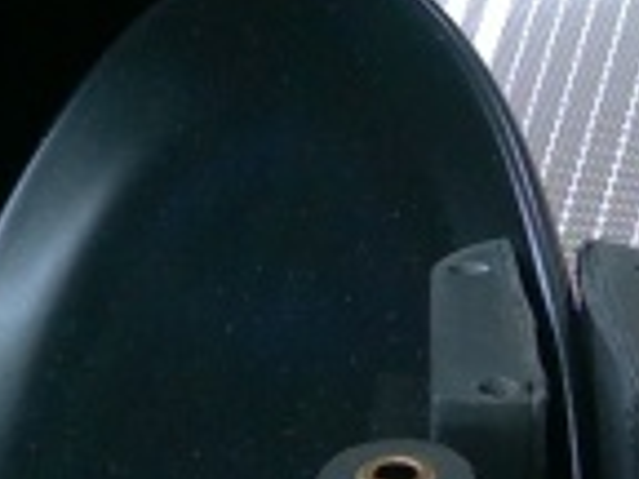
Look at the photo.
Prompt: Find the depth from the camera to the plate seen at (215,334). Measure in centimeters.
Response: Around 20.6 cm

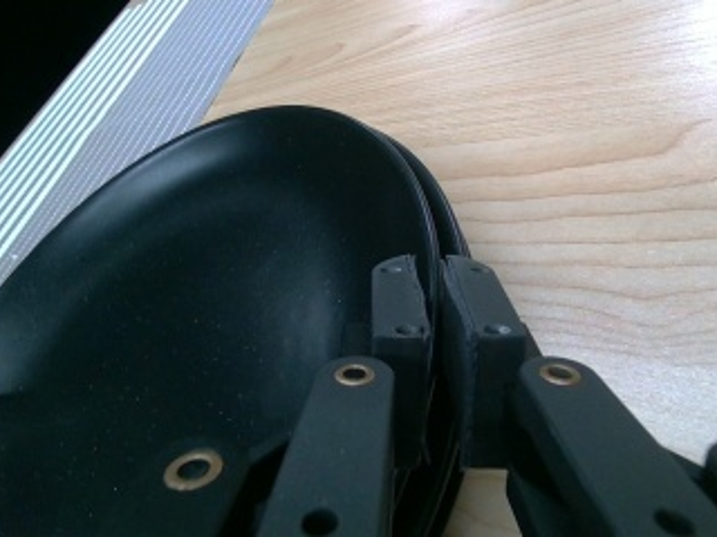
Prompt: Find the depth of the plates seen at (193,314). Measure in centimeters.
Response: Around 19.4 cm

